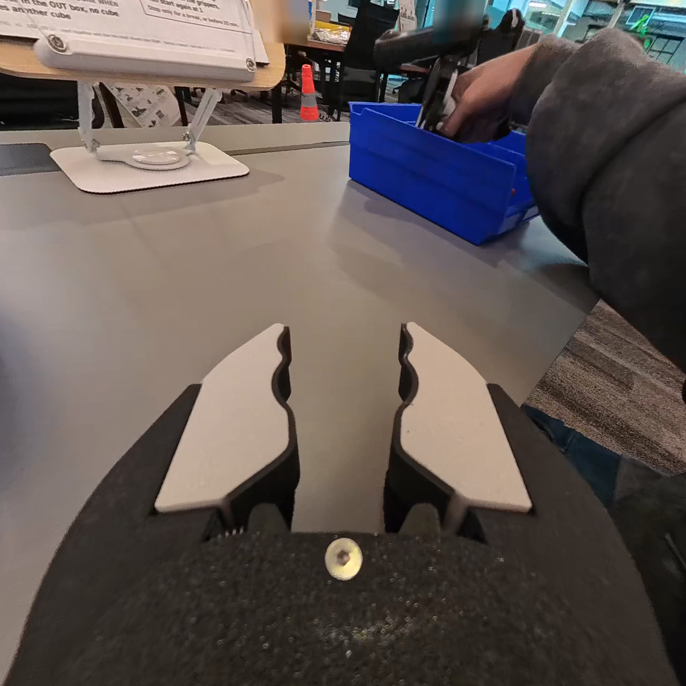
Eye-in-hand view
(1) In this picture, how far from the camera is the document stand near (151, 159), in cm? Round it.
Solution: About 44 centimeters
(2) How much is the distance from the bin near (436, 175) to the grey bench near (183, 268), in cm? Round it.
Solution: About 34 centimeters
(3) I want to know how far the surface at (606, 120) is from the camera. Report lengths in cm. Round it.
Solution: About 27 centimeters
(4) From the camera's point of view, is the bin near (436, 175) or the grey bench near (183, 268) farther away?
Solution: The bin
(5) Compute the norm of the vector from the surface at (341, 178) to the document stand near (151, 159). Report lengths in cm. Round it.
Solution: About 28 centimeters
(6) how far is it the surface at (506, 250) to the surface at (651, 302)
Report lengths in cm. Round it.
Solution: About 19 centimeters
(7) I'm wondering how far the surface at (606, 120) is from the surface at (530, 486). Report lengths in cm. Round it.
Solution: About 36 centimeters
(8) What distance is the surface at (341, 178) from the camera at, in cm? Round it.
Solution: About 53 centimeters
